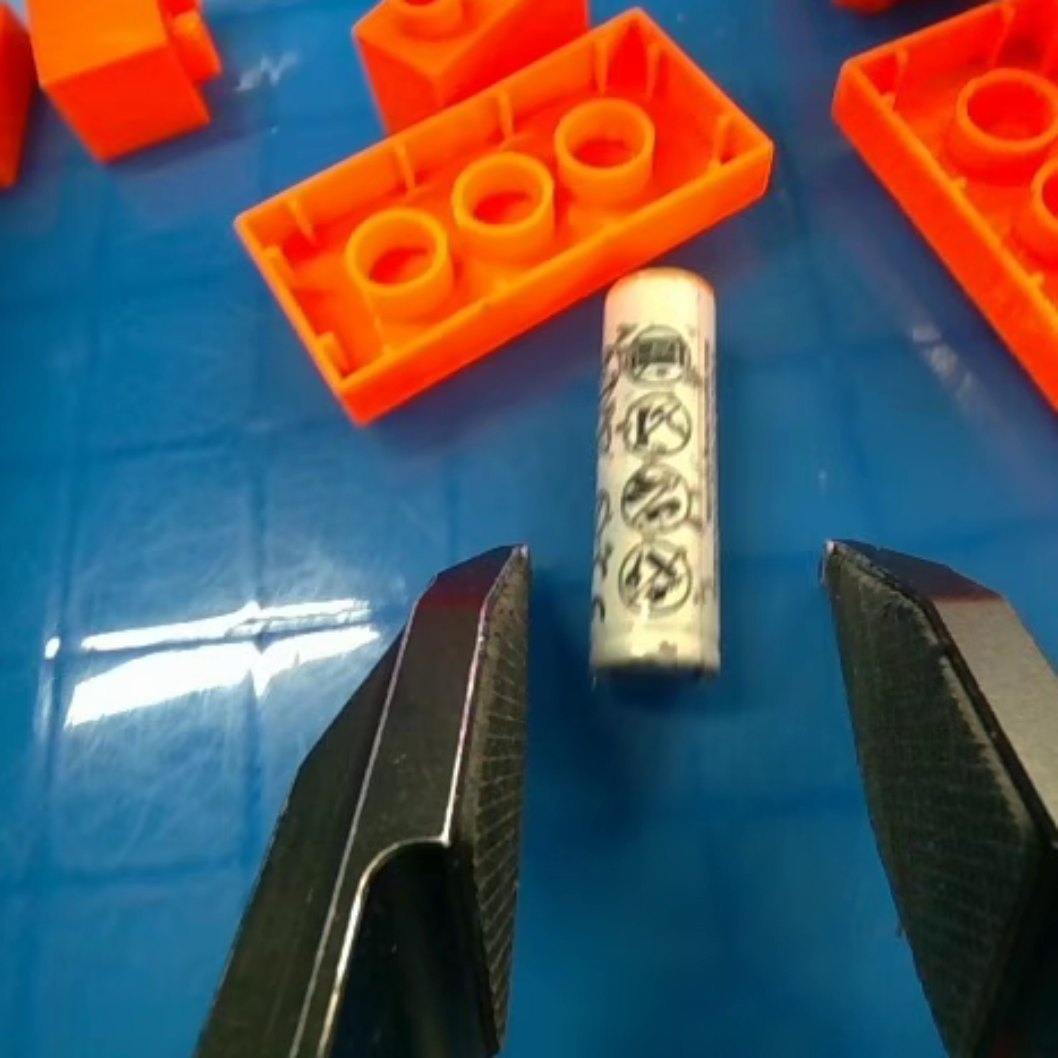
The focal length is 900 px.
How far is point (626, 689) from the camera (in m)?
0.11
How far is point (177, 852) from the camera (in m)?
0.10
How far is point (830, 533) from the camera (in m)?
0.11
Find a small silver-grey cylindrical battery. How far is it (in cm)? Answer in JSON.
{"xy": [658, 572], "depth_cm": 9.9}
